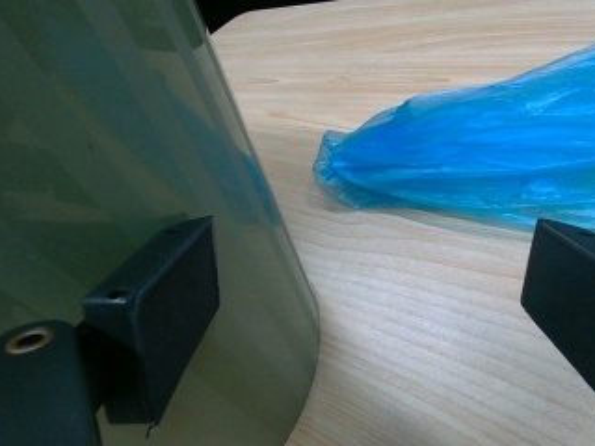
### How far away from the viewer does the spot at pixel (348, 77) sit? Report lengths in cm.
36.1cm

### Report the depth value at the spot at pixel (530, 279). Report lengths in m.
0.093m

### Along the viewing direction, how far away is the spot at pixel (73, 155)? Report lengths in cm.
7.1cm

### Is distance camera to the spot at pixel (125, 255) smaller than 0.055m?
no

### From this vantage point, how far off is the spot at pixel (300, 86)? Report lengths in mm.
381mm

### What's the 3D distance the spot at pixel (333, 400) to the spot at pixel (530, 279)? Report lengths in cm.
10.2cm

